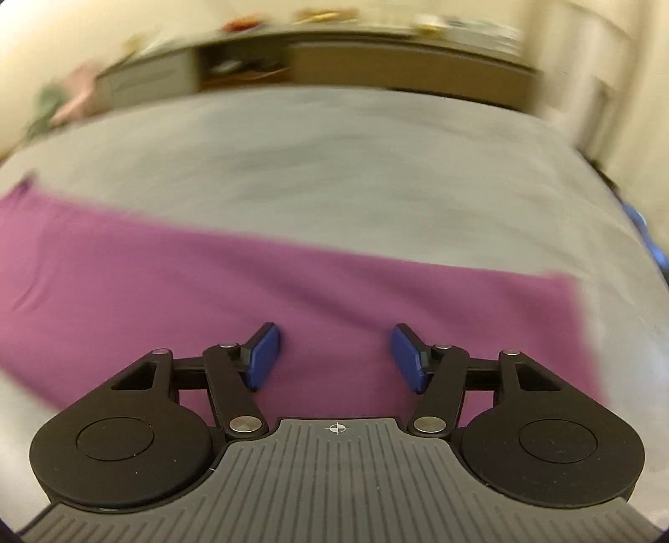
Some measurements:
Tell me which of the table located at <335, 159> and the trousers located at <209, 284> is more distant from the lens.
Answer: It would be the table.
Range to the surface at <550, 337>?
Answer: Depth: 16.4 cm.
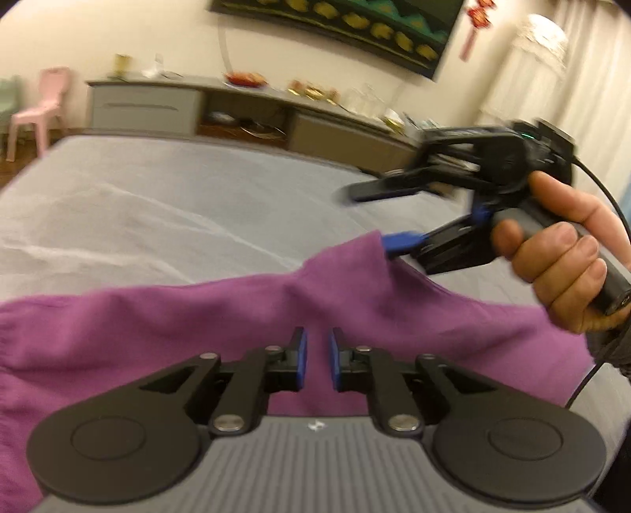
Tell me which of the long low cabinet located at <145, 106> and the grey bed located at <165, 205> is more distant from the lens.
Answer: It would be the long low cabinet.
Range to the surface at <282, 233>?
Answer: Depth: 32.1 cm.
